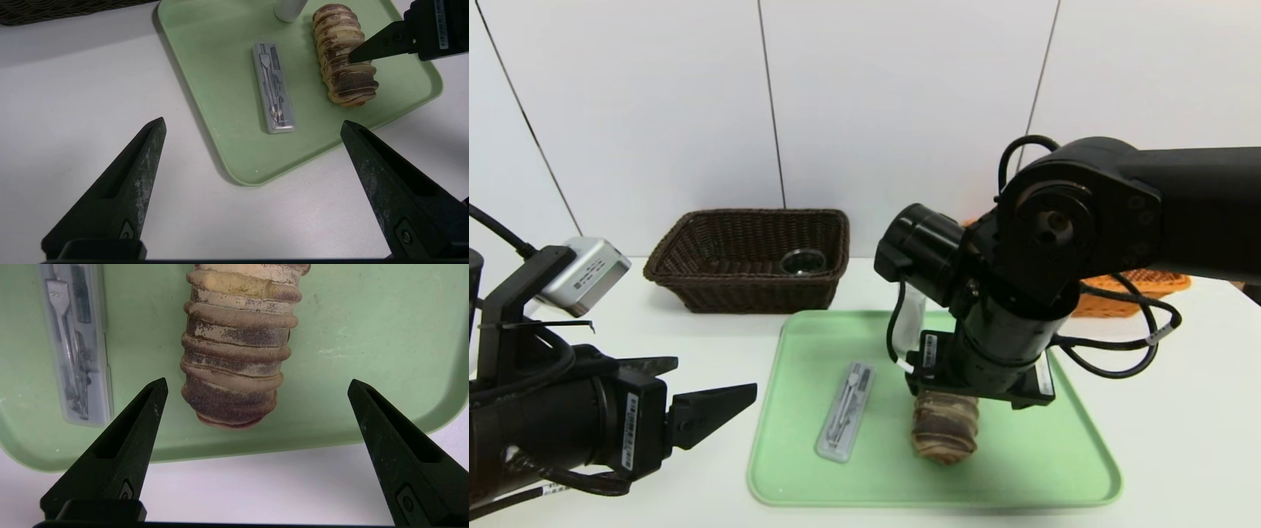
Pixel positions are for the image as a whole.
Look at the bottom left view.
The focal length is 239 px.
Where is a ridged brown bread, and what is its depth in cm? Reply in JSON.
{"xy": [236, 351], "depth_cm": 13.1}
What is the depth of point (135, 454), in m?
0.08
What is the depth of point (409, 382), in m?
0.18
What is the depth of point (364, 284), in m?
0.15
